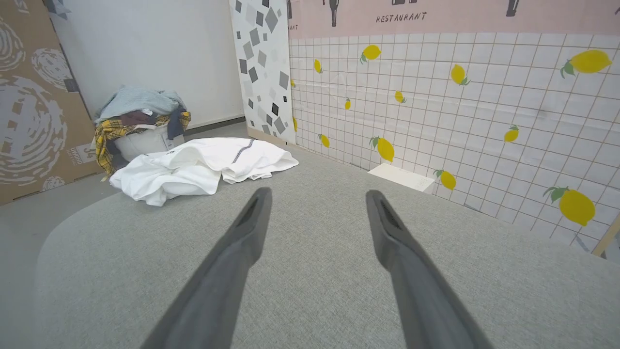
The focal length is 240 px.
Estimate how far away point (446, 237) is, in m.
0.298
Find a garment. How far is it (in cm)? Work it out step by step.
Position in the image: (199, 167)
Edge pixels: (121, 190), (274, 145)
Size in the image = √((274 − 121)² + (190 − 145)²) = 159 px
Physical size ≈ 27.2 cm
Depth = focal length × physical size ÷ size in the image = 240 × 27.2 ÷ 159 = 41.1 cm
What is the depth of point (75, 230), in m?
0.374
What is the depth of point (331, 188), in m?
0.415
